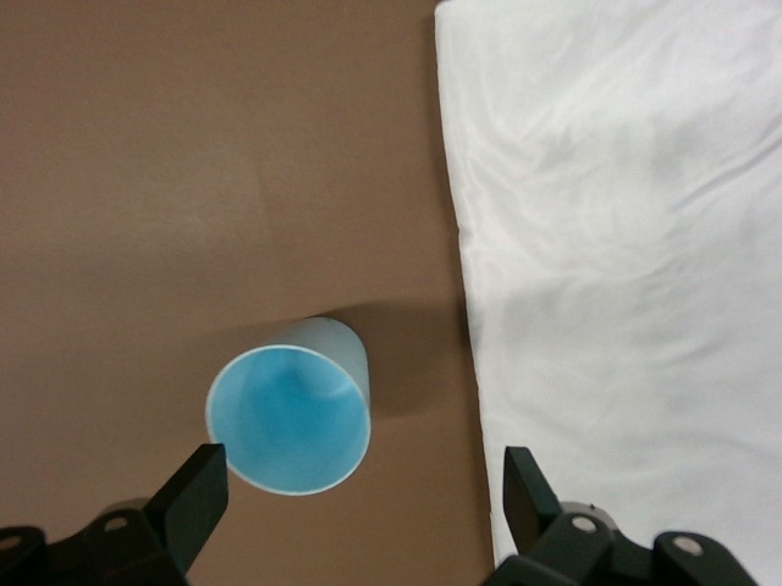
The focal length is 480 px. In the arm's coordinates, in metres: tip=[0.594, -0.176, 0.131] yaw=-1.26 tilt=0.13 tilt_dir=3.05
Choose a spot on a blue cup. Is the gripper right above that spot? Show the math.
Blue cup: at (290, 416)
Spot straight below the gripper: (388, 355)
Error right in the image: about -0.058 m
Error up in the image: about -0.029 m
Image right, in the arm's axes = (cos(yaw), sin(yaw)) = (cos(-1.26), sin(-1.26)) = (0.306, -0.952)
Image up, in the arm's axes = (-sin(yaw), cos(yaw)) = (0.952, 0.306)
Move = error right * image right + error up * image up = -0.058 * (0.306, -0.952) + (-0.029) * (0.952, 0.306) = (-0.045, 0.046) m
Goal = tip + move = (0.594, -0.176) + (-0.045, 0.046) = (0.549, -0.130) m
Distance to move = sqrt((-0.045)^2 + 0.046^2) = 0.064 m
Lined up (within 0.02 m)? 0.064 >= 0.02, so no
